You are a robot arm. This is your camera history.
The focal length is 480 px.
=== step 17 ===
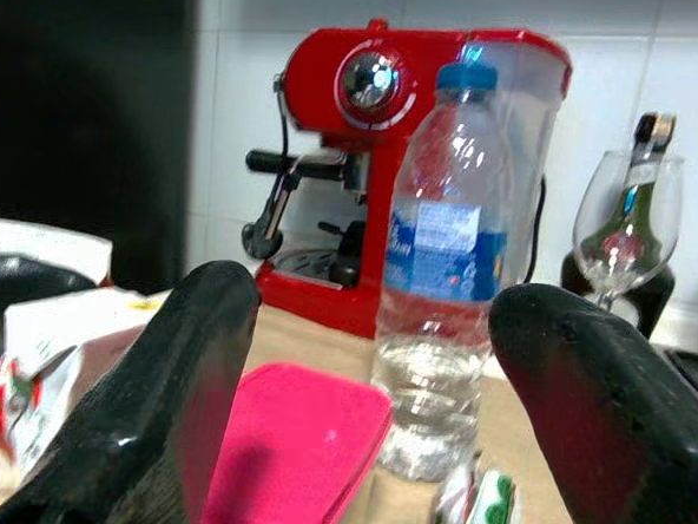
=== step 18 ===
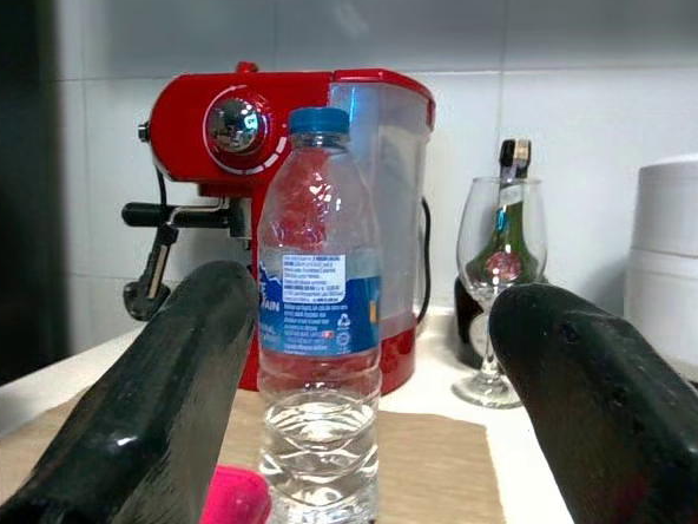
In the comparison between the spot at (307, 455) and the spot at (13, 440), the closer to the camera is the spot at (307, 455).
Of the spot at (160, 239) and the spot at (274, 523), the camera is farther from the spot at (160, 239).
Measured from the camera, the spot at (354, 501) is 23 cm away.
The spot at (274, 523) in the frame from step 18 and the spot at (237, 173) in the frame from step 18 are 28 cm apart.
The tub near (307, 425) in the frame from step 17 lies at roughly 17 cm from the camera.
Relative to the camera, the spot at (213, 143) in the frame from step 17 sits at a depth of 75 cm.
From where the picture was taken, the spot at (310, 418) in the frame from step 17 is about 18 cm away.
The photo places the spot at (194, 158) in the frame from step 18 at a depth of 41 cm.
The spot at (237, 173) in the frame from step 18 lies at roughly 41 cm from the camera.
